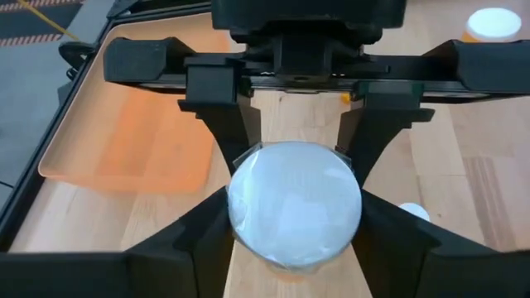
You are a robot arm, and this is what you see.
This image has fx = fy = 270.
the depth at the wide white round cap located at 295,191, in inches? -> 3.5 in, roughly.
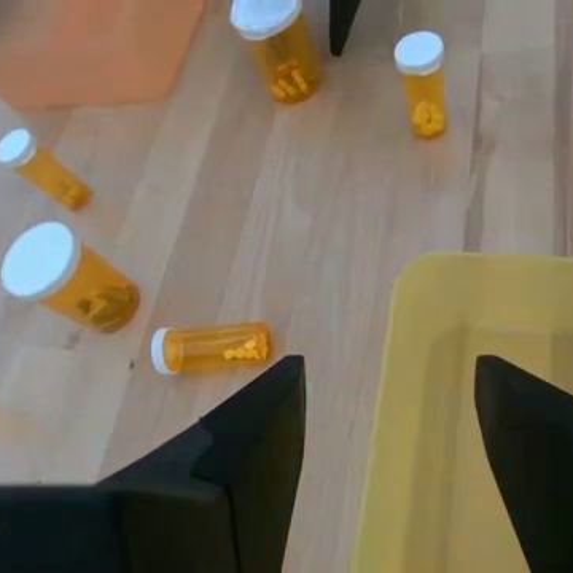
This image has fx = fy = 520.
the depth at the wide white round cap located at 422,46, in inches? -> 10.9 in, roughly.
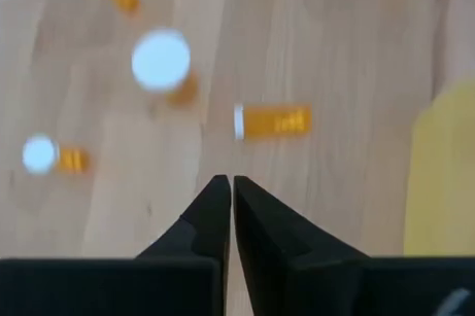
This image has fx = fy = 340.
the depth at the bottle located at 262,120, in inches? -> 11.3 in, roughly.
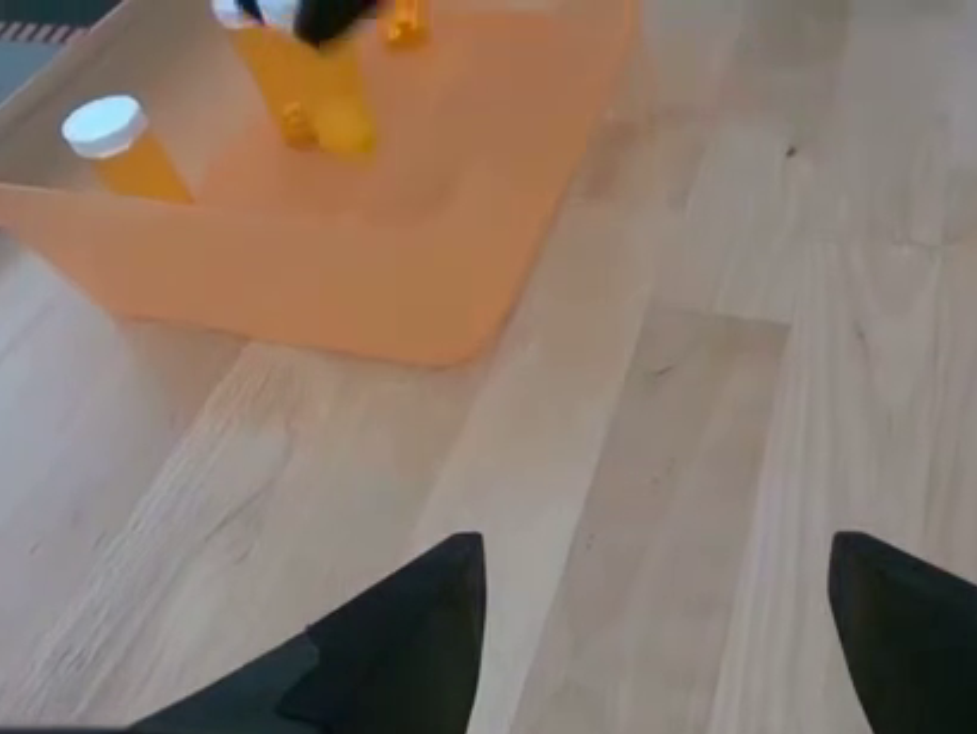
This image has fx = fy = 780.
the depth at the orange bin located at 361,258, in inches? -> 8.5 in, roughly.
